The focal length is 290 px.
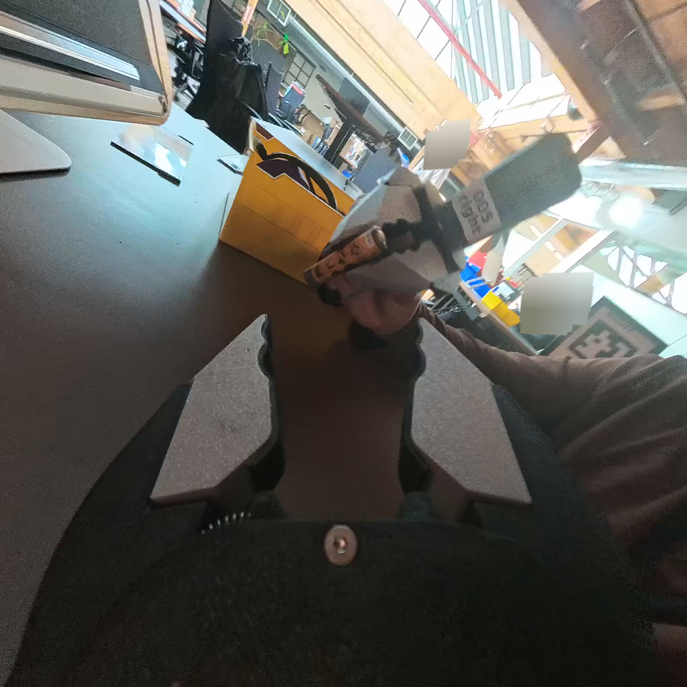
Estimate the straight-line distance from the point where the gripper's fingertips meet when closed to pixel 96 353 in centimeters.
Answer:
13.6

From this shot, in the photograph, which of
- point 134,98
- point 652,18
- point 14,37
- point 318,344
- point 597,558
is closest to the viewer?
point 597,558

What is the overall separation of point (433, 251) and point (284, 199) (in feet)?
0.613

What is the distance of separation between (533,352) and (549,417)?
181.1 centimetres

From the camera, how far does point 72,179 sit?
0.246m

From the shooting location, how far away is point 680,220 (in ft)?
10.871

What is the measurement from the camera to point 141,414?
0.496ft

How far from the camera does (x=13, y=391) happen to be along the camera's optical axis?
12.5 cm

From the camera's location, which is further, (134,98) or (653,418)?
(653,418)

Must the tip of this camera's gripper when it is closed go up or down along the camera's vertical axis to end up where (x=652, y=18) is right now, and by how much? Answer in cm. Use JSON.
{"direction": "up", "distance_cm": 307.4}

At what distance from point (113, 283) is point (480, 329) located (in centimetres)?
242.7

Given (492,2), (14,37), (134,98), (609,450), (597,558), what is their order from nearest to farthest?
1. (597,558)
2. (14,37)
3. (134,98)
4. (609,450)
5. (492,2)

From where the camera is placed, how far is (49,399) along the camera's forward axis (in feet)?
0.430

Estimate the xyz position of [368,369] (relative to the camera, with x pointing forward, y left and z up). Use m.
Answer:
(0.337, -0.029, -0.030)

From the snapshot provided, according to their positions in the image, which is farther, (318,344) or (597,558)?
(318,344)

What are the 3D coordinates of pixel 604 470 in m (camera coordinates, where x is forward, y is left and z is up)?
(0.335, -0.303, -0.148)

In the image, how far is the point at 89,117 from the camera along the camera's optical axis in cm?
18.1

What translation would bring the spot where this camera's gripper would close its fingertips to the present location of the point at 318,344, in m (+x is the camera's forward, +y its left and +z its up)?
(0.157, 0.026, -0.015)

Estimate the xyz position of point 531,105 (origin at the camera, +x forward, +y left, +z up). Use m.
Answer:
(4.516, -2.940, 3.737)

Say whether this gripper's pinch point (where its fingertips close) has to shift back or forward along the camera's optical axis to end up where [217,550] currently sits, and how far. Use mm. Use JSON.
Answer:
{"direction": "back", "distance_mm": 103}

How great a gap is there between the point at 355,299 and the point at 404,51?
697.0cm

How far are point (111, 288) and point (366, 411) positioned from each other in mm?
222

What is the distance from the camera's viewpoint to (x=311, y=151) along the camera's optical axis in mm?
2127

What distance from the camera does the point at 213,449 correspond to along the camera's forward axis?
0.231ft

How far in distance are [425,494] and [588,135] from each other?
5.215 m

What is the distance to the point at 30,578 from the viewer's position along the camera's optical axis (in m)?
0.095

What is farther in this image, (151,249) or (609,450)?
(609,450)
